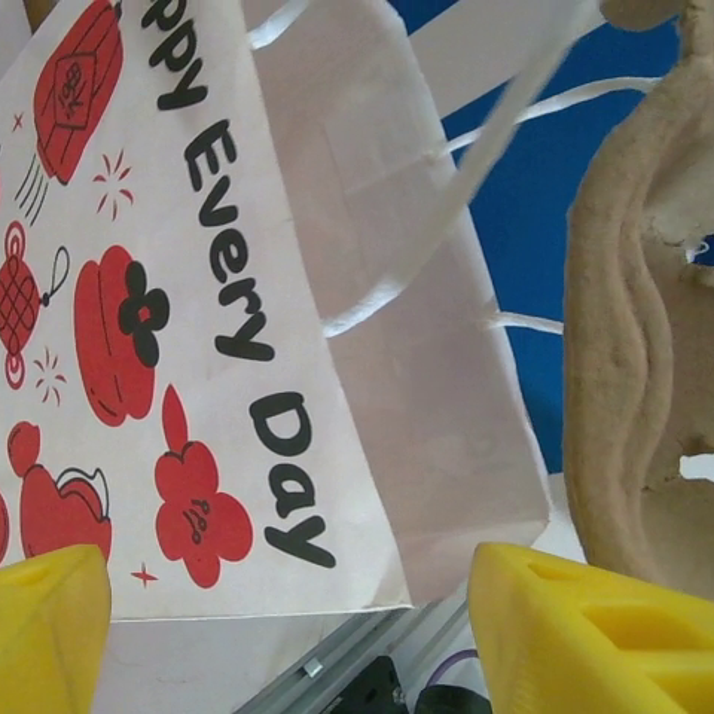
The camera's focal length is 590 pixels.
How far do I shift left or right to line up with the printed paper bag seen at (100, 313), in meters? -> left: 0.057
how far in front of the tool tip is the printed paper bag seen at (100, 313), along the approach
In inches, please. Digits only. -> 3.8
